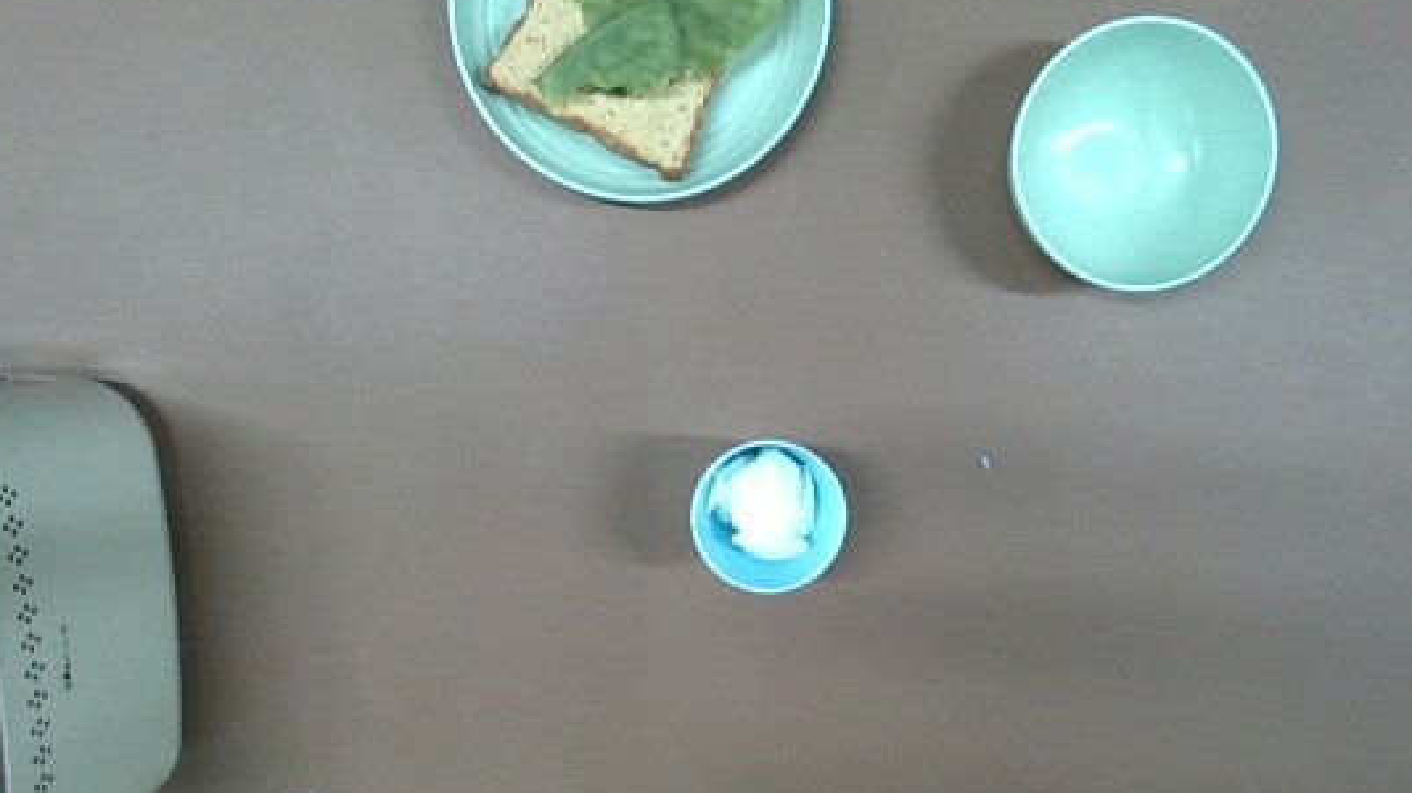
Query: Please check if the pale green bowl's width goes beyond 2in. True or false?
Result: true
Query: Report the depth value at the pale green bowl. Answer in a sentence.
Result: I'd say 21.4in.
